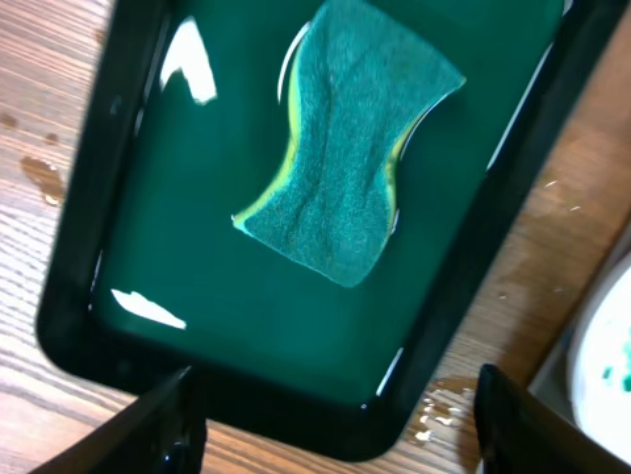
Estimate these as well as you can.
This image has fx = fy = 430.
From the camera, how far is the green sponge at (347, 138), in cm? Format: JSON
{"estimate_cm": 18.4}
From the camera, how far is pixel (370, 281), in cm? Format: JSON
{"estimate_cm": 23.4}
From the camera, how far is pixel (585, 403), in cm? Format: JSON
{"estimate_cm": 24.6}
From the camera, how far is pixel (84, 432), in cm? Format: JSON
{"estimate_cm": 27.1}
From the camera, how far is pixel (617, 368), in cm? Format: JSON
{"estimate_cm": 24.0}
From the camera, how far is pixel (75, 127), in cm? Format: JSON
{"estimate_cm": 21.9}
